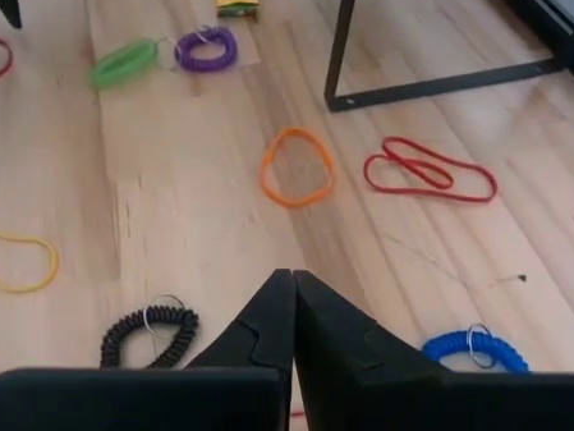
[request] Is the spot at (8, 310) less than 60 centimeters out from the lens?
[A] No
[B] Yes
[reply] B
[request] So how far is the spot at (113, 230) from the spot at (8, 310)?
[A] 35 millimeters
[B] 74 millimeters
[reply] B
